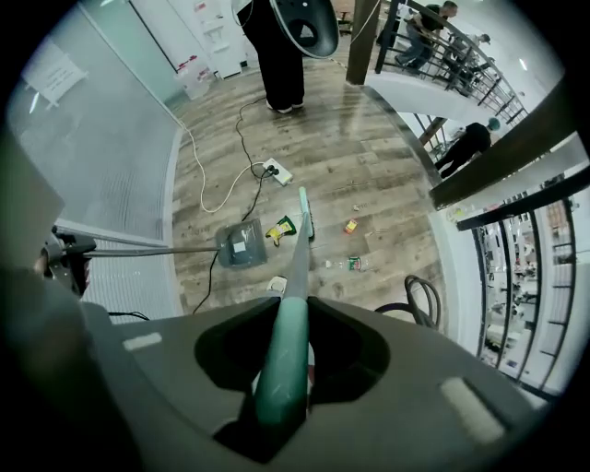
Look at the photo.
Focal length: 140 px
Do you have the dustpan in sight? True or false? true
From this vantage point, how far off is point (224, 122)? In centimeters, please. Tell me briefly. Seen from the camera, point (224, 122) lies at a depth of 104 centimetres.
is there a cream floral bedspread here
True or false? false
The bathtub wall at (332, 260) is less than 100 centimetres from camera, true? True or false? I don't see the bathtub wall anywhere in the frame.
